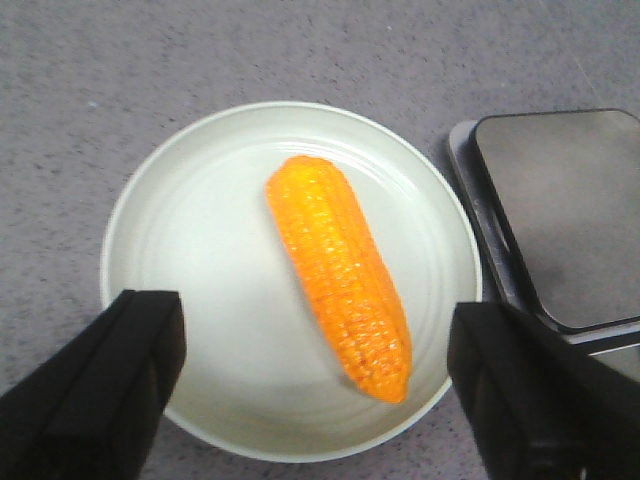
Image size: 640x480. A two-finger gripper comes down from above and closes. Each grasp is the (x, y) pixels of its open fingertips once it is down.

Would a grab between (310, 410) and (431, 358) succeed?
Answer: No

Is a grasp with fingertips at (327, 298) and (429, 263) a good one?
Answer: No

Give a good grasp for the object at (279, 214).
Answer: [[282, 302], [388, 263]]

